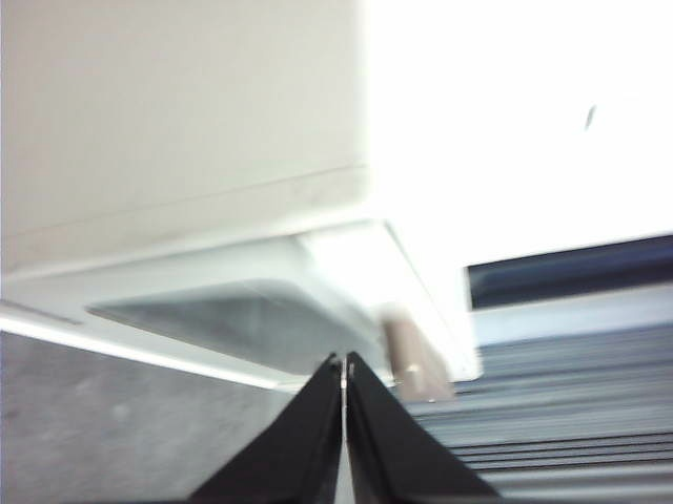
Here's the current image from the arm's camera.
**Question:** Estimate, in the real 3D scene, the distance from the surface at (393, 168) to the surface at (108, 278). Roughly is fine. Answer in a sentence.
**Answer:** They're about 9 centimetres apart.

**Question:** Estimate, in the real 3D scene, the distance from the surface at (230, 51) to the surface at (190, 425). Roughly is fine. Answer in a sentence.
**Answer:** They're about 29 centimetres apart.

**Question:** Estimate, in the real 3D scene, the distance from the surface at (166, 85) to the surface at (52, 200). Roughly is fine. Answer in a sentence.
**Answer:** They're about 5 centimetres apart.

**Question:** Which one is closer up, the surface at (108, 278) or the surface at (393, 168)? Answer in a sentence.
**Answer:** The surface at (393, 168) is closer to the camera.

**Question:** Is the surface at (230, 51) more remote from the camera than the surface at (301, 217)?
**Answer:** Yes

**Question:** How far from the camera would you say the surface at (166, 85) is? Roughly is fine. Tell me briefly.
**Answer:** Roughly 14 centimetres from the viewpoint.

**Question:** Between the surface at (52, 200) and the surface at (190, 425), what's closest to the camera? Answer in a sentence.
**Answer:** The surface at (52, 200) sits closer.

